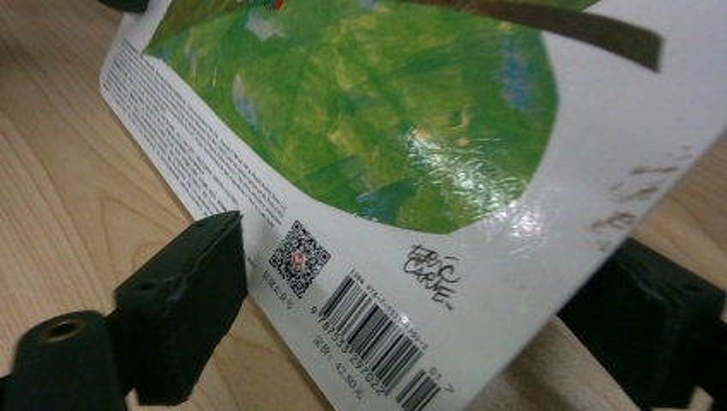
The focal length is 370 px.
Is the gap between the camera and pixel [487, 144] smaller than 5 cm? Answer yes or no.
no
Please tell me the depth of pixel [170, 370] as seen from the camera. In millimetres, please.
60 mm, roughly.
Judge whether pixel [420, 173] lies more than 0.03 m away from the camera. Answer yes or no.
yes
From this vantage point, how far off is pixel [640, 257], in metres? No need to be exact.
Somewhere near 0.07 m.
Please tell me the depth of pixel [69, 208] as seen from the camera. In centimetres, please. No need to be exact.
Somewhere near 14 cm.
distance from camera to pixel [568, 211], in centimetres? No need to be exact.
6 cm, roughly.
